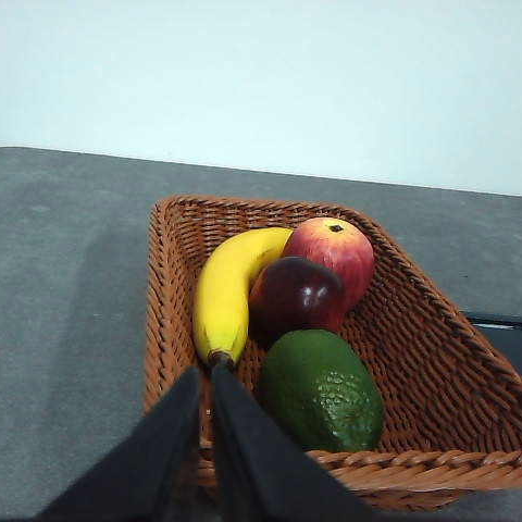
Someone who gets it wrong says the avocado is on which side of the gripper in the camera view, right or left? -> left
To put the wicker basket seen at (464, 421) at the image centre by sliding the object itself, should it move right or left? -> left
